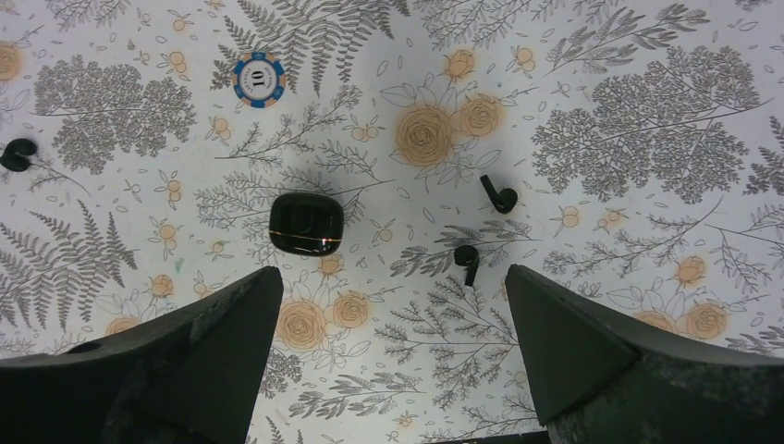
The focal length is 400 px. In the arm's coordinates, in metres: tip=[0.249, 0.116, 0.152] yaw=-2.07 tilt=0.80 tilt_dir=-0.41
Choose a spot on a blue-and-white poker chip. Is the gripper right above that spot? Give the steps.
Blue-and-white poker chip: pixel (256, 79)
Where the gripper would land: (414, 235)
Offset right in the image ≈ -0.116 m
Offset up in the image ≈ 0.115 m
Image right, in the arm's axes = (cos(yaw), sin(yaw)) = (cos(-2.07), sin(-2.07)) = (-0.479, -0.878)
Image up, in the arm's axes = (-sin(yaw), cos(yaw)) = (0.878, -0.479)
Move = offset right × image right + offset up × image up = -0.116 × (-0.479, -0.878) + 0.115 × (0.878, -0.479) = (0.157, 0.047) m
Goal = tip + move = (0.249, 0.116) + (0.157, 0.047) = (0.406, 0.163) m
Length of the move = √(0.157² + 0.047²) = 0.164 m
Lined up (within 0.02 m)? 0.164 ≥ 0.02, so no
